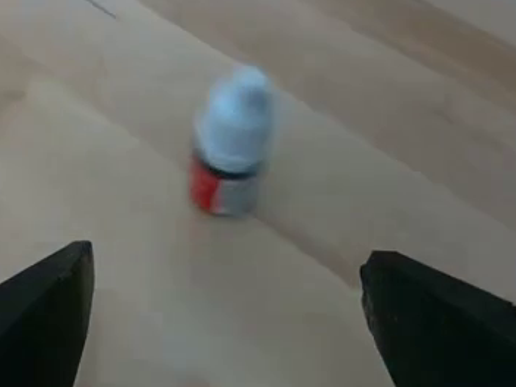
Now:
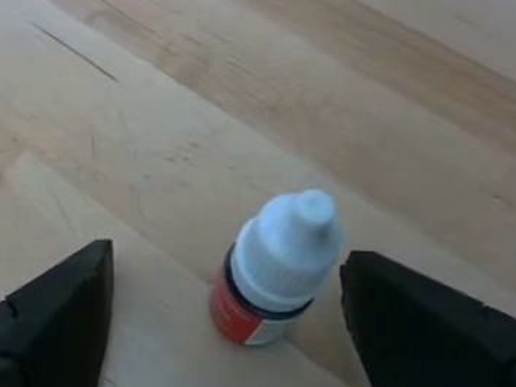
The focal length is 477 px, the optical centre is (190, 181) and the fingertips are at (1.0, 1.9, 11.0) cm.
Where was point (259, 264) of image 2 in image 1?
[217, 132]
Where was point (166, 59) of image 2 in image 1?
[160, 2]
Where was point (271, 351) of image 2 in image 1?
[243, 221]
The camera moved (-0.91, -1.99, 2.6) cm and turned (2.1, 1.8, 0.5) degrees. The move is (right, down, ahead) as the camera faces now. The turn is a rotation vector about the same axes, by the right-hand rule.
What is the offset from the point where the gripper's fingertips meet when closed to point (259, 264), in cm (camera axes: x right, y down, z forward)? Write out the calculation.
In image 1: (217, 132)
Lens distortion: small
With the camera's turn undone = (217, 132) rotated by (-2.1, -1.8, -0.5) degrees = (202, 149)
Shift in y = 149 - 264 = -115 px
Pixels from centre = 149 - 181 = -32 px
Depth = (focal length * move down - pixels from centre * move ahead) / shift = (477 * (-1.99) - (-32) * 2.6) / (-115) = (-949.23 - (-83.2)) / (-115) = -866.03 / (-115) = 7.5 cm
Right of the camera = (x - centre x) * depth / focal length = (259 - 190) * 7.5 / 477 = 1.1 cm
Down from the camera = (y - centre y) * depth / focal length = (264 - 181) * 7.5 / 477 = 1.3 cm
Offset = (right, down, depth) - fingertips = (1.1, 1.3, 7.5) - (1.0, 1.9, 11.0) = (0.1, -0.6, -3.5) cm
Between the fingers? maybe
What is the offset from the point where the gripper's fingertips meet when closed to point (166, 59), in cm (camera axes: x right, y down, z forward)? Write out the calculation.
In image 1: (160, 2)
Lens distortion: small
With the camera's turn undone = (160, 2) rotated by (-2.1, -1.8, -0.5) degrees = (144, 22)
Shift in y = 22 - 59 = -37 px
Pixels from centre = 22 - 181 = -159 px
Depth = (focal length * move down - pixels from centre * move ahead) / shift = (477 * (-1.99) - (-159) * 2.6) / (-37) = (-949.23 - (-413.4)) / (-37) = -535.83 / (-37) = 14.5 cm
Right of the camera = (x - centre x) * depth / focal length = (166 - 190) * 14.5 / 477 = -0.7 cm
Down from the camera = (y - centre y) * depth / focal length = (59 - 181) * 14.5 / 477 = -3.7 cm
Offset = (right, down, depth) - fingertips = (-0.7, -3.7, 14.5) - (1.0, 1.9, 11.0) = (-1.7, -5.6, 3.5) cm
Between the fingers? no
